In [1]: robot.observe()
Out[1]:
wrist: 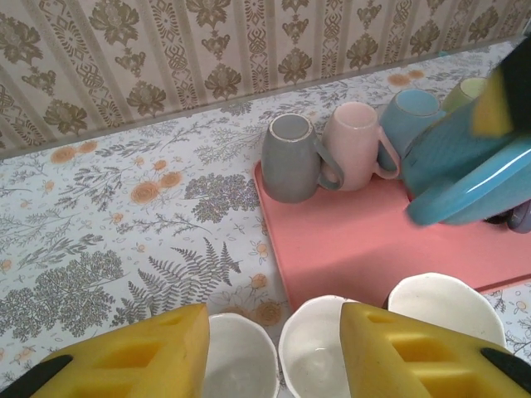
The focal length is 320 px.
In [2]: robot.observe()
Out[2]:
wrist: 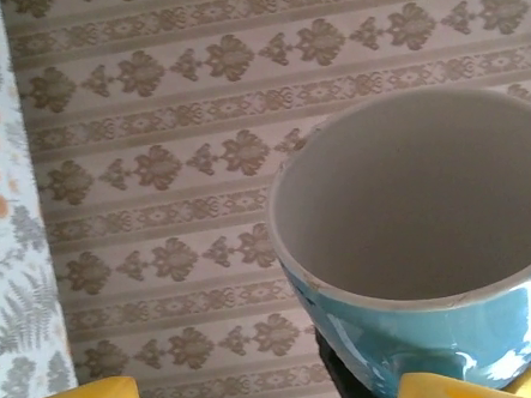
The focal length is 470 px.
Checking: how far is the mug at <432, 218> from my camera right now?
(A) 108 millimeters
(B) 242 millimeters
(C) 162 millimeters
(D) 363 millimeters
(C)
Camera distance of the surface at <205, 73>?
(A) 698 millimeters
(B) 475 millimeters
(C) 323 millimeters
(A)
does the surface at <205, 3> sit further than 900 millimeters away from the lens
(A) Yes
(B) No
(B)
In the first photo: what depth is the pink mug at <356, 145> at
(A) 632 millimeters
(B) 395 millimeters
(B)
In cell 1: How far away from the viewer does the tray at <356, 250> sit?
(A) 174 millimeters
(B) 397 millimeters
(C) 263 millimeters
(B)
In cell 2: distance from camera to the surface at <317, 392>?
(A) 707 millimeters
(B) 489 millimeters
(A)
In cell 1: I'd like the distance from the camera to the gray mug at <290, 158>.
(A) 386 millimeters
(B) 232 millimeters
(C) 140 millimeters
(A)
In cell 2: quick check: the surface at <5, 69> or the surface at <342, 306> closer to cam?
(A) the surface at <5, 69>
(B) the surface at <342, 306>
(B)
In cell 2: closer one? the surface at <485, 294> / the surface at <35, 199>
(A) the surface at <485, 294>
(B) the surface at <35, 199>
(A)
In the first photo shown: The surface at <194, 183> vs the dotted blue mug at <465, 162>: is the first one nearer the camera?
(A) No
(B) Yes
(A)
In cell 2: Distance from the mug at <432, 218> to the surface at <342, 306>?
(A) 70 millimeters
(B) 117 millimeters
(A)
